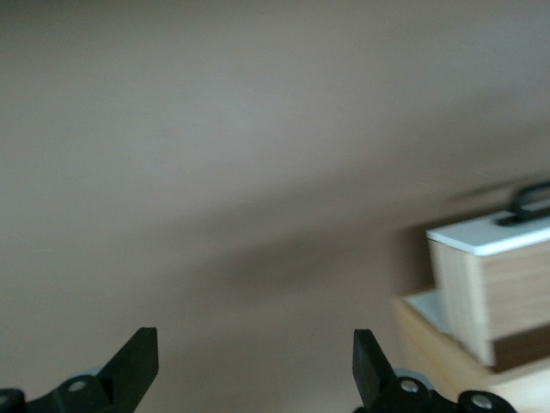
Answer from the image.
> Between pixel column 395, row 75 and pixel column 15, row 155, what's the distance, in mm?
503
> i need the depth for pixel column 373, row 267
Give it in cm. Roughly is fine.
49
